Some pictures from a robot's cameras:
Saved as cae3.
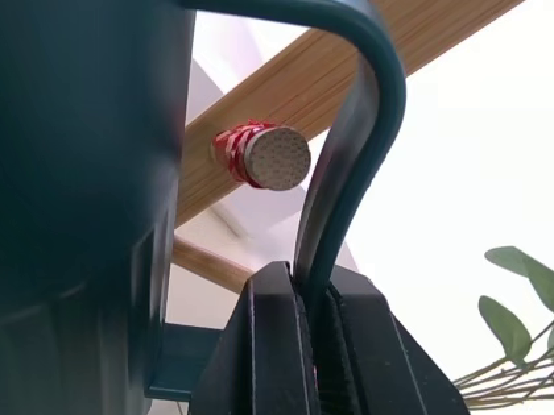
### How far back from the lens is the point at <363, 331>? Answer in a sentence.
In camera coordinates, the point at <363, 331> has a depth of 7.1 cm.

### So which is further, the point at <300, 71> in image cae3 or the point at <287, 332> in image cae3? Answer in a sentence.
Checking the point at <300, 71> in image cae3 against the point at <287, 332> in image cae3, the farther from the camera turns out to be the point at <300, 71> in image cae3.

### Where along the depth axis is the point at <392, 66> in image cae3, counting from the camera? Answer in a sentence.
In camera coordinates, the point at <392, 66> in image cae3 has a depth of 6.4 cm.

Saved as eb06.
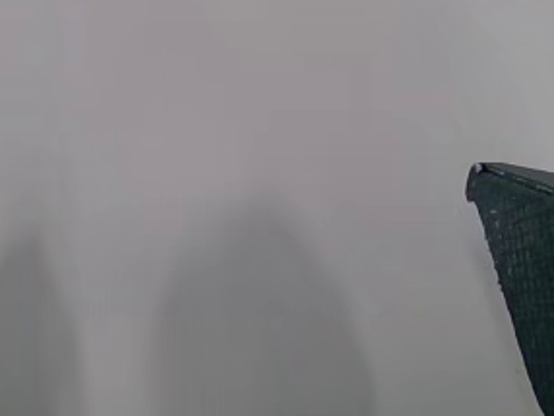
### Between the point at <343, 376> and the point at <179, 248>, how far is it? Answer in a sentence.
The distance from the point at <179, 248> to the point at <343, 376> is 3.2 cm.

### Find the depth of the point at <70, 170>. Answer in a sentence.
Along the camera's viewing axis, the point at <70, 170> is 13.1 cm out.

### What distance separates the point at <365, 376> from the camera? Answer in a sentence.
Along the camera's viewing axis, the point at <365, 376> is 11.9 cm out.

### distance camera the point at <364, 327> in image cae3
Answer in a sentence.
From where the picture was taken, the point at <364, 327> in image cae3 is about 7.2 cm away.

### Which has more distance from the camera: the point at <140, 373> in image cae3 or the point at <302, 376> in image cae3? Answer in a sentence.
Between the point at <302, 376> in image cae3 and the point at <140, 373> in image cae3, the one lying at greater depth is the point at <140, 373> in image cae3.

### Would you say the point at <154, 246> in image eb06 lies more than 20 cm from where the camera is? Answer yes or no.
no

